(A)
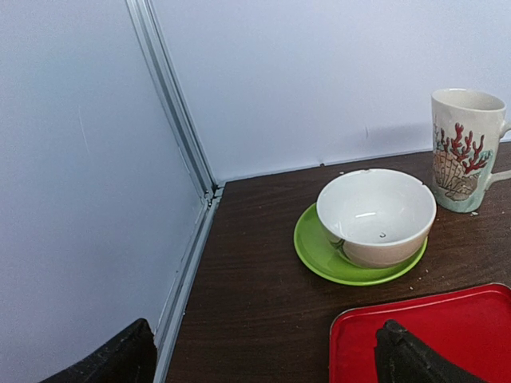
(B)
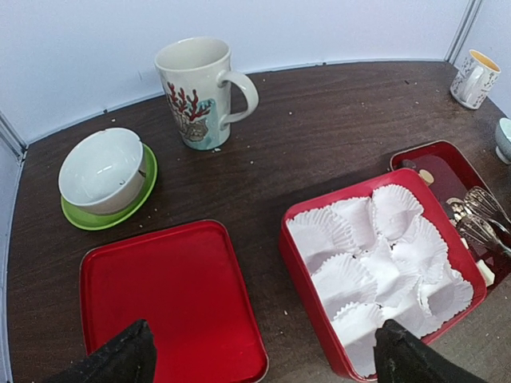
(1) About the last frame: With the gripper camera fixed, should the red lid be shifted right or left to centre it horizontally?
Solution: right
